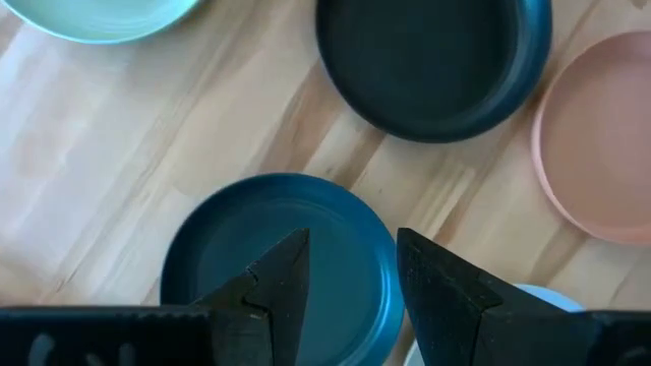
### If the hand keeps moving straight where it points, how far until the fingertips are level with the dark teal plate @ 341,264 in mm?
~151 millimetres

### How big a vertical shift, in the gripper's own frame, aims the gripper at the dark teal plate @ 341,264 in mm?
108 millimetres down

